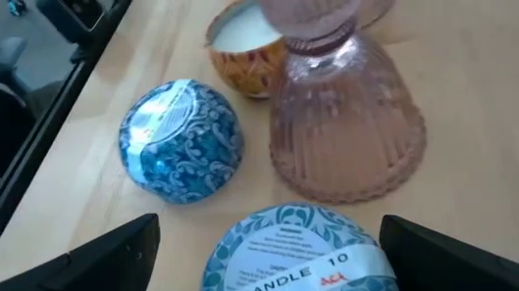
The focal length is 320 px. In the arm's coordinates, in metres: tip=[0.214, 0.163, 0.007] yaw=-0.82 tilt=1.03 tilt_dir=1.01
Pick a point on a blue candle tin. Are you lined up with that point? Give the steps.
Blue candle tin: pixel (296, 280)
Going straight down, the gripper lands at: (275, 230)
Gap right in the picture ≈ 0.010 m
Gap up in the picture ≈ -0.023 m
Picture right, in the arm's axes = (cos(yaw), sin(yaw)) = (cos(-0.82), sin(-0.82)) = (0.682, -0.731)
Picture up, in the arm's axes = (-sin(yaw), cos(yaw)) = (0.731, 0.682)
Move = gap right * picture right + gap up * picture up = 0.010 * (0.682, -0.731) + (-0.023) * (0.731, 0.682) = (-0.010, -0.023) m
Goal = tip + move = (0.214, 0.163) + (-0.010, -0.023) = (0.204, 0.140) m
Length of the move = sqrt((-0.010)^2 + (-0.023)^2) = 0.025 m
Lined up (within 0.02 m)? 0.025 >= 0.02, so no
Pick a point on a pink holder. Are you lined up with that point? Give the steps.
Pink holder: pixel (346, 112)
Going straight down, the gripper lands at: (275, 230)
Gap right in the picture ≈ 0.031 m
Gap up in the picture ≈ 0.038 m
Picture right, in the arm's axes = (cos(yaw), sin(yaw)) = (cos(-0.82), sin(-0.82)) = (0.682, -0.731)
Picture up, in the arm's axes = (-sin(yaw), cos(yaw)) = (0.731, 0.682)
Move = gap right * picture right + gap up * picture up = 0.031 * (0.682, -0.731) + 0.038 * (0.731, 0.682) = (0.049, 0.003) m
Goal = tip + move = (0.214, 0.163) + (0.049, 0.003) = (0.263, 0.166) m
Length of the move = sqrt(0.049^2 + 0.003^2) = 0.049 m
Lined up (within 0.02 m)? 0.049 >= 0.02, so no
